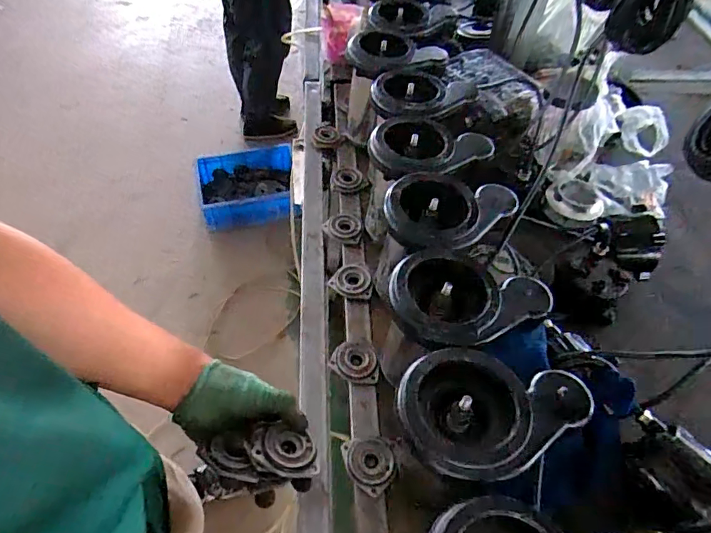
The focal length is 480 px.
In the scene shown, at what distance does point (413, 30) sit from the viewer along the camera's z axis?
34.92 inches

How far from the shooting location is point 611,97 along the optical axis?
0.981 metres

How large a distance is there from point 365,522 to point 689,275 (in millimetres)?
624

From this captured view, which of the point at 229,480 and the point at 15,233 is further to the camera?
the point at 229,480

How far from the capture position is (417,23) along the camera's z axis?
2.916ft

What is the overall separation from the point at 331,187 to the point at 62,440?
0.640 meters

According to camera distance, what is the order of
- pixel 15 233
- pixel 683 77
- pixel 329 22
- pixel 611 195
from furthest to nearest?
pixel 683 77
pixel 329 22
pixel 611 195
pixel 15 233

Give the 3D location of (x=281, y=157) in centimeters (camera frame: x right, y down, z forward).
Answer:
(-30.9, -44.4, 192.6)

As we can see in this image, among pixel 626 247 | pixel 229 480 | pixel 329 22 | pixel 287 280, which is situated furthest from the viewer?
pixel 287 280

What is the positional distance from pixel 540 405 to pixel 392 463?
0.202 meters

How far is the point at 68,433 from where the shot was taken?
0.957 feet

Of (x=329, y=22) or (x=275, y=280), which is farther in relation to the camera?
(x=275, y=280)

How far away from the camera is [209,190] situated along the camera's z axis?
1.887 m

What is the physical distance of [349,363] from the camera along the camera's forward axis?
637 mm

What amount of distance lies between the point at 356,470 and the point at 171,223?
1.609 m

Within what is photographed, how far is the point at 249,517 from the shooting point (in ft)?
4.033

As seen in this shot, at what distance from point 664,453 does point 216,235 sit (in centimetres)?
160.2

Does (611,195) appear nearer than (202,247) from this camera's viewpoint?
Yes

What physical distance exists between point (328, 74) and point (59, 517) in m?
1.070

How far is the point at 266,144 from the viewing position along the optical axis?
198.0 cm

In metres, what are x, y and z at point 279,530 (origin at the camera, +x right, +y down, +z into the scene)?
(-0.202, 0.690, 1.226)

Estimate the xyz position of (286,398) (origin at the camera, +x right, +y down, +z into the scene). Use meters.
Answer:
(-0.072, 0.136, 0.482)

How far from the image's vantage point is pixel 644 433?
0.570 meters
